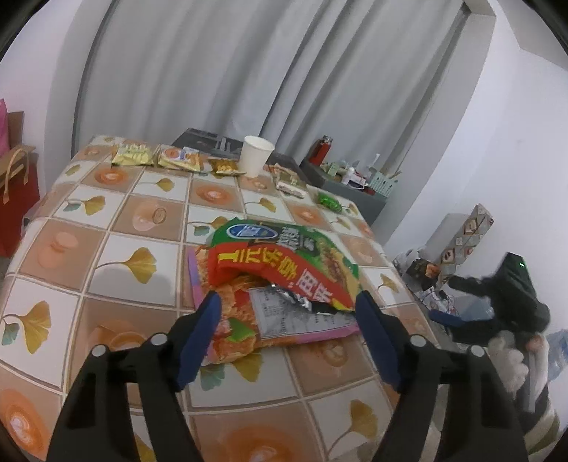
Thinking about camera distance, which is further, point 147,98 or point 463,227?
point 463,227

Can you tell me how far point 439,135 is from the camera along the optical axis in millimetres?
1162

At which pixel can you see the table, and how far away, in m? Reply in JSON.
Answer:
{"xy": [102, 278], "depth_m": 0.169}

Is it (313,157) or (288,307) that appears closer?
(288,307)

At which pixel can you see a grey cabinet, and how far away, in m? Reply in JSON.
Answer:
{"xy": [357, 194], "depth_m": 1.248}

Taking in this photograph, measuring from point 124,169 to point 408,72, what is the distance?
167.8cm

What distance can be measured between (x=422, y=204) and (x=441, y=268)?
1.667 feet

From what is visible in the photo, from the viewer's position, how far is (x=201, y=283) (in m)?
0.219

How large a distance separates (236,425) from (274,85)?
1185 mm

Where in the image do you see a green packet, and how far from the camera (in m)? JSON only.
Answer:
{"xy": [329, 201], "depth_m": 0.567}

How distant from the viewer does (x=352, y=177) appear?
4.281ft

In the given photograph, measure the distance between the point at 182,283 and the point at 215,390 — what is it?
0.115 meters

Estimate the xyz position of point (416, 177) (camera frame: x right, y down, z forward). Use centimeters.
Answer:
(90.1, -37.3, 132.4)

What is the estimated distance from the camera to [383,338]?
0.078 meters

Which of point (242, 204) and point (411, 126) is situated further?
point (411, 126)

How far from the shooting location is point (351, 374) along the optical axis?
0.193 m

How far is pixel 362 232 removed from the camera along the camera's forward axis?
0.528 metres

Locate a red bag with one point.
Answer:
(11, 198)

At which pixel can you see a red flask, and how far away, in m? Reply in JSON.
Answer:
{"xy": [322, 150], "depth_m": 1.281}

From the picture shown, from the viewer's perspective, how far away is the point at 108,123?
0.810 metres

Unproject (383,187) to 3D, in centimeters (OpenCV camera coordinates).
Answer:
(65.6, -28.8, 137.7)

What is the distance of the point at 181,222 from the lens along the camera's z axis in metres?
0.292

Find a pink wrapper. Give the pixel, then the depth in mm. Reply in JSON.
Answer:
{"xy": [249, 322], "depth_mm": 188}
